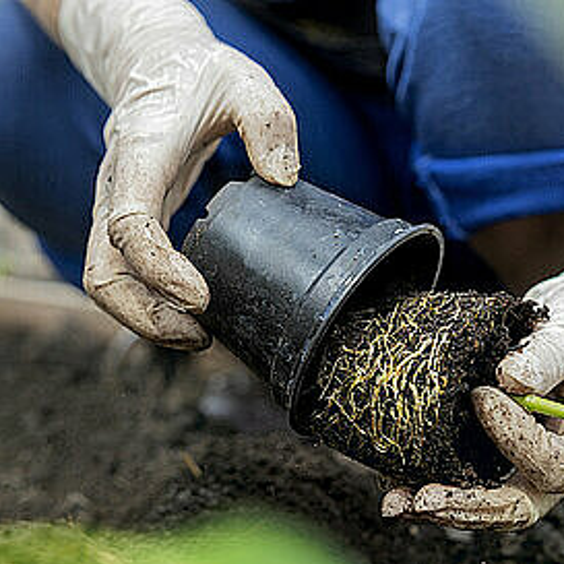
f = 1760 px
(1) Find the true width of the root ball at [418, 383].
Solution: About 9.2 cm.
(2) Quick check: width of the black plastic plant pot at [298, 273]?
Solution: About 10.6 cm.
(3) What distance separates the root ball at [418, 383] from the camera?
Solution: About 71.6 cm.
